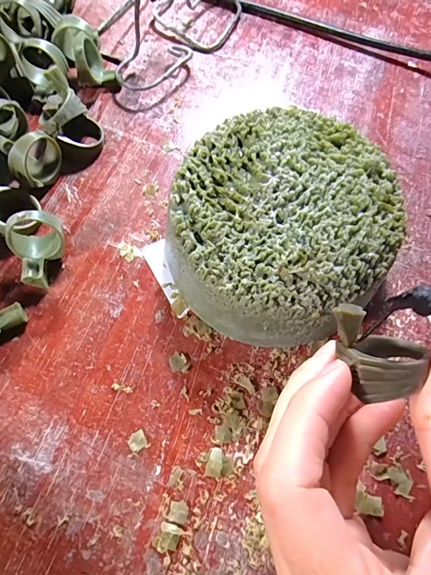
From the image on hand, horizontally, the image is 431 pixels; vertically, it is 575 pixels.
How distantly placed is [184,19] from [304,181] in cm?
18.3

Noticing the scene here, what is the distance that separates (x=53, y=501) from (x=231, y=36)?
29.0 cm

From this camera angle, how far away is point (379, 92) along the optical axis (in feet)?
0.793

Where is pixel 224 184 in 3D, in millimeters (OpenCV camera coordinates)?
(4, -45, 164)

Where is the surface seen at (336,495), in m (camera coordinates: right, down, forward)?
(0.041, 0.069, 0.125)

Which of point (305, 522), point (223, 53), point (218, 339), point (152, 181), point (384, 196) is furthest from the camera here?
point (223, 53)

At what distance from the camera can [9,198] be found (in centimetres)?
19.6

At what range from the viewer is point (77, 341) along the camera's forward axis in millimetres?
179

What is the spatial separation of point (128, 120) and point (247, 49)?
9.7 centimetres

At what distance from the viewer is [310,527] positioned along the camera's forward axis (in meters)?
0.089

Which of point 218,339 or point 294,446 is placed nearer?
point 294,446

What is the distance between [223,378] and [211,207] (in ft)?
0.257

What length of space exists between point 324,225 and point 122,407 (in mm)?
119

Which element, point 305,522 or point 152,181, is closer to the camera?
point 305,522

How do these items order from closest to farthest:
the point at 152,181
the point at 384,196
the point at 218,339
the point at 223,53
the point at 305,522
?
the point at 305,522 < the point at 384,196 < the point at 218,339 < the point at 152,181 < the point at 223,53

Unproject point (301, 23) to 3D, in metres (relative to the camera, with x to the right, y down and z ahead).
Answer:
(0.059, -0.181, 0.258)

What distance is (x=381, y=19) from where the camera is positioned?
0.878ft

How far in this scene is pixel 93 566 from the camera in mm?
147

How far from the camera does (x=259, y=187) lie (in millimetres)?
159

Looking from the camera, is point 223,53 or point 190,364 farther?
point 223,53

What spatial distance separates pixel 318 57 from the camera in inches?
9.94

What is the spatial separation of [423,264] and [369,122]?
97mm

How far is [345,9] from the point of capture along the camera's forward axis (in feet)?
0.890
